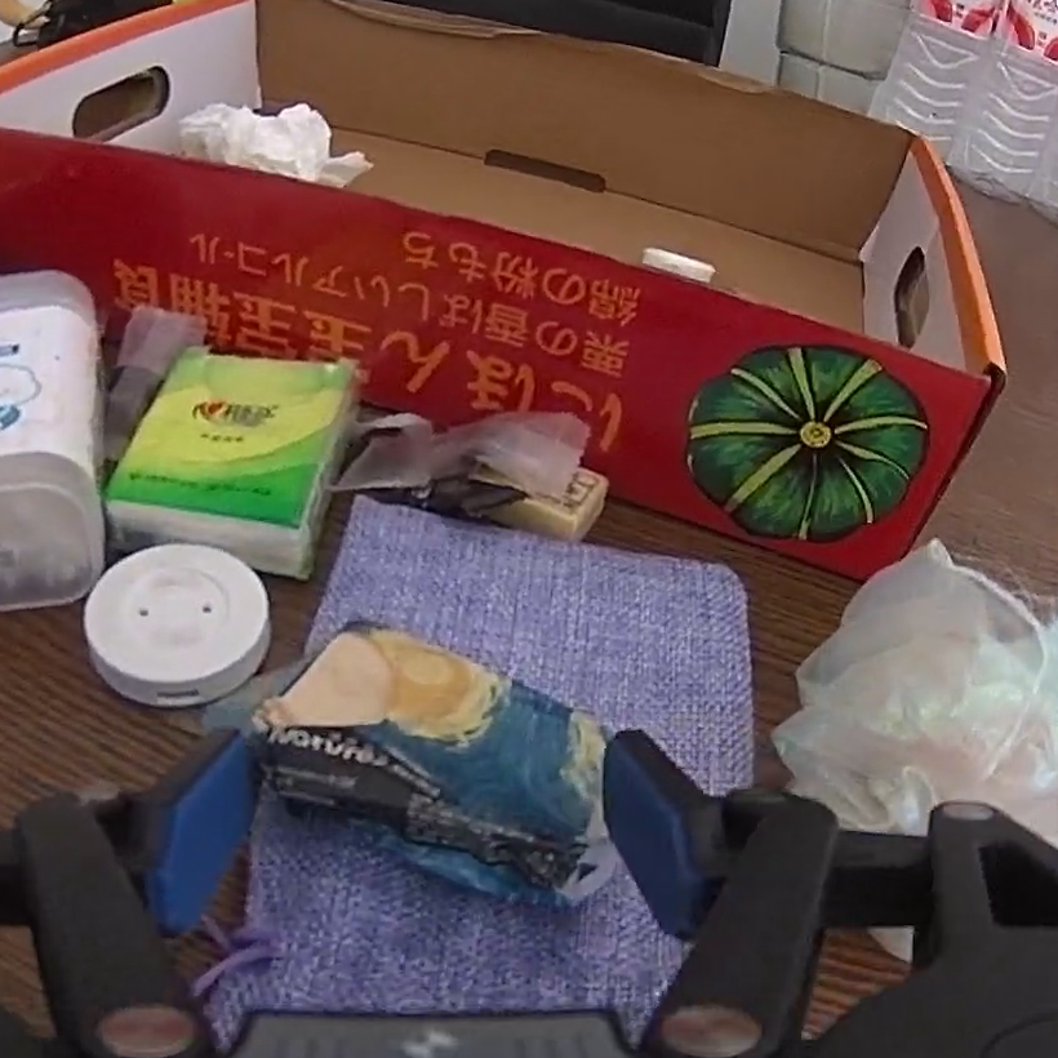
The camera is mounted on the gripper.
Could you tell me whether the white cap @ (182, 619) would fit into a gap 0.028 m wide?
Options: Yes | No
No
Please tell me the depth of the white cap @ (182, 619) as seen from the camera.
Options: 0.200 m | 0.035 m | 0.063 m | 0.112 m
0.200 m
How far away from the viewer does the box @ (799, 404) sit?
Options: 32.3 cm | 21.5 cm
21.5 cm
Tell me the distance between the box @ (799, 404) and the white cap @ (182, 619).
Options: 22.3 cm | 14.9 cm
14.9 cm
